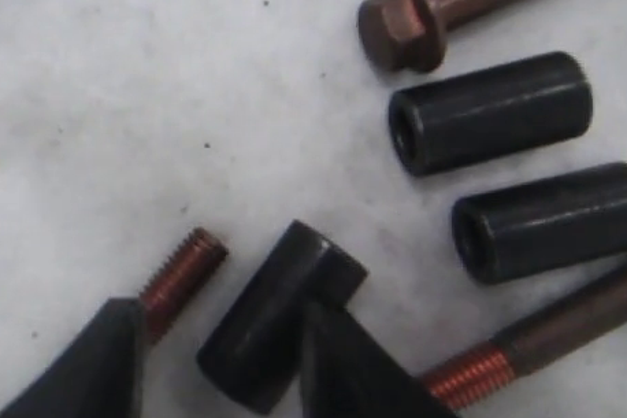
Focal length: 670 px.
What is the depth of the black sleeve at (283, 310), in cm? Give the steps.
True size ≈ 3.5 cm
Edges: (226, 393), (332, 242)
Size in the image = √((332 − 226)² + (393 − 242)²) = 184 px
Distance from the camera = focal length × true size ÷ size in the image = 670 × 3.5 ÷ 184 = 12.7 cm
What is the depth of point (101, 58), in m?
0.14
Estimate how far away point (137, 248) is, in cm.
13.8
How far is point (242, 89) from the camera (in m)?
0.14
